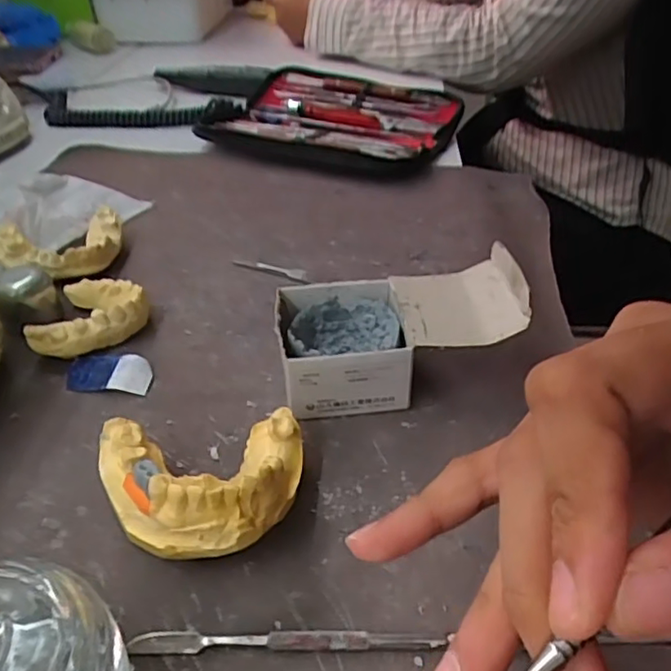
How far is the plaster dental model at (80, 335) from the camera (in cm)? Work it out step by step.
Opposite edges: (23, 334), (147, 298)
Physical size ~ 6.7 cm
Size in pixels = sqrt((147 - 23)**2 + (334 - 298)**2) = 129 px
Focal length ~ 610 px
Distance = focal length * physical size / size in pixels = 610 * 6.7 / 129 = 31.7 cm
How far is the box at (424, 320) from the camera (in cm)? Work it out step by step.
Opposite edges: (281, 361), (531, 307)
Physical size ~ 11.7 cm
Size in pixels = sqrt((531 - 281)**2 + (361 - 307)**2) = 256 px
Distance = focal length * physical size / size in pixels = 610 * 11.7 / 256 = 27.9 cm
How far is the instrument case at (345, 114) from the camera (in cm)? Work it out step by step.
Opposite edges: (222, 107), (446, 144)
Physical size ~ 20.3 cm
Size in pixels = sqrt((446 - 222)**2 + (144 - 107)**2) = 227 px
Distance = focal length * physical size / size in pixels = 610 * 20.3 / 227 = 54.6 cm
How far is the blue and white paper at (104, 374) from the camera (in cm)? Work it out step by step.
Opposite edges: (68, 370), (153, 376)
Physical size ~ 4.0 cm
Size in pixels = sqrt((153 - 68)**2 + (376 - 370)**2) = 85 px
Distance = focal length * physical size / size in pixels = 610 * 4.0 / 85 = 28.7 cm
